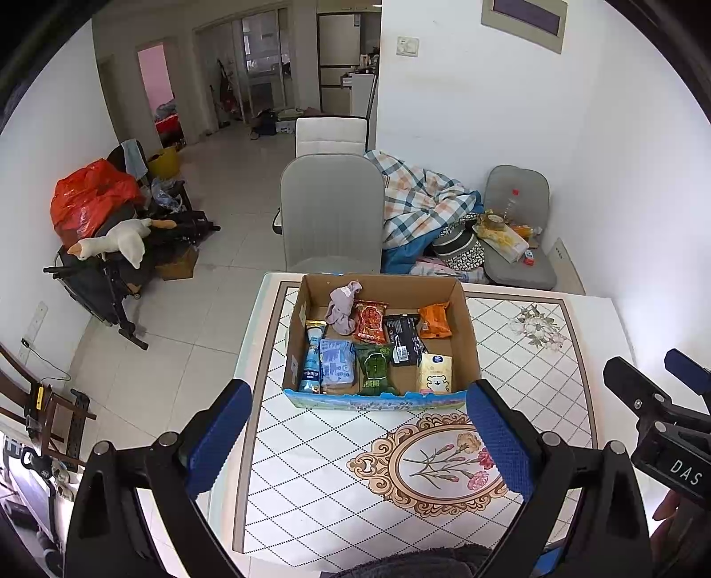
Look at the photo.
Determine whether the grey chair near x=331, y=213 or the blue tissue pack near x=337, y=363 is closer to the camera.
The nearer one is the blue tissue pack.
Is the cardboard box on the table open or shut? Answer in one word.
Open
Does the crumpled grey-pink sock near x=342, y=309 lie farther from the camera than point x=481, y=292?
no
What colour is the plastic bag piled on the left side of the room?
The plastic bag is red.
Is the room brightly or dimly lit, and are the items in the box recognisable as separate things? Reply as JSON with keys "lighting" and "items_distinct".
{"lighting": "bright", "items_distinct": true}
